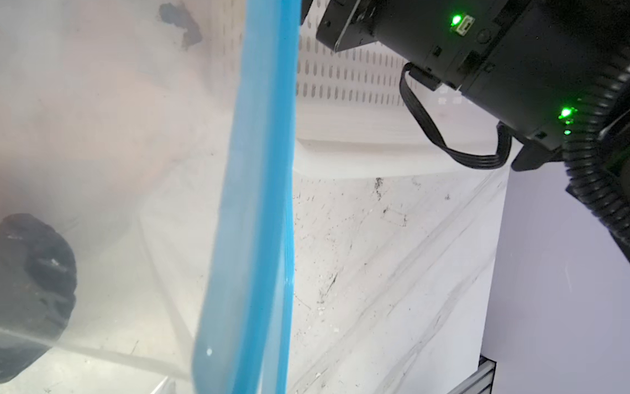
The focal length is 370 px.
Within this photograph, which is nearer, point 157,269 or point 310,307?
point 157,269

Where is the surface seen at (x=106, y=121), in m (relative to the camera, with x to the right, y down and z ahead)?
(-0.122, -0.042, 0.201)

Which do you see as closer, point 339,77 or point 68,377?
point 68,377

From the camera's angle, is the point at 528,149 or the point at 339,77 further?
the point at 339,77

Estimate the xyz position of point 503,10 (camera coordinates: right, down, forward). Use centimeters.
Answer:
(7.6, -7.3, 18.4)

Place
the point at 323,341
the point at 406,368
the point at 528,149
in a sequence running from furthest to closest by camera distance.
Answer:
the point at 406,368 > the point at 323,341 > the point at 528,149

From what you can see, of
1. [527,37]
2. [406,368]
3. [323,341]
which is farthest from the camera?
[406,368]

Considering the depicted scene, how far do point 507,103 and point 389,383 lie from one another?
40.1cm

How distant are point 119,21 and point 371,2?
13.7 centimetres

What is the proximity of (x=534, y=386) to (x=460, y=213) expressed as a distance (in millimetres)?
388

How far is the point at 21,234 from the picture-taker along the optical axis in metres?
0.172

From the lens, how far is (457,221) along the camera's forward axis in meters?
0.567

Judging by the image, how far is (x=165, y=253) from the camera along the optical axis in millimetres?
240

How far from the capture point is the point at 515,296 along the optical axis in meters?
0.745

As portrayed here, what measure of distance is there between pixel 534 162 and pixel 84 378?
0.908 ft

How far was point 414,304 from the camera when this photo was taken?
0.515m

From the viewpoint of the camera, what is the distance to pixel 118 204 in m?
0.212

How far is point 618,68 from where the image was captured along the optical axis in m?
0.163

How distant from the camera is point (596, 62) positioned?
0.580ft

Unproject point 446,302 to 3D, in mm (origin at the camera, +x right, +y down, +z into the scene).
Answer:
(179, 143, 583)

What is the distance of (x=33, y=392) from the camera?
7.28 inches

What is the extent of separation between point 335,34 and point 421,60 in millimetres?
46

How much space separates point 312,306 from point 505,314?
52.7 cm
